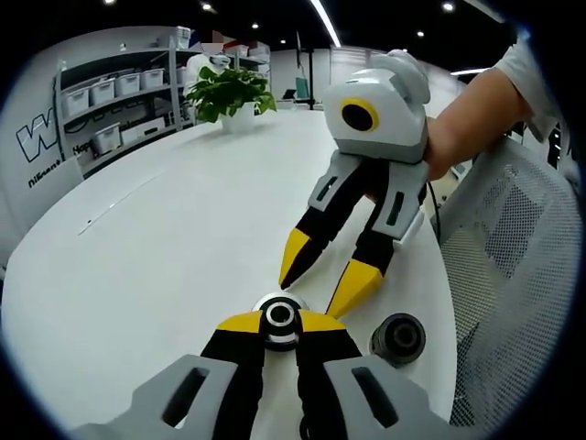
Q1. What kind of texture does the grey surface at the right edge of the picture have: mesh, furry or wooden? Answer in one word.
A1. Mesh

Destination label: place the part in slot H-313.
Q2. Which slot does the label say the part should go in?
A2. Slot H-313

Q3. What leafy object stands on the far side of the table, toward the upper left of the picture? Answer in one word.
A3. Plant

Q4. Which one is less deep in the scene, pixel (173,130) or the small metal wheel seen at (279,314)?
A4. The small metal wheel seen at (279,314) is nearer the lens.

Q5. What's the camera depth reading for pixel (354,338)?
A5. It's 12.1cm away.

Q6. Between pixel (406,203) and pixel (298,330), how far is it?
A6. About 10.2cm.

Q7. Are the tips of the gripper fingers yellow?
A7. Yes, the gripper fingertips are yellow.

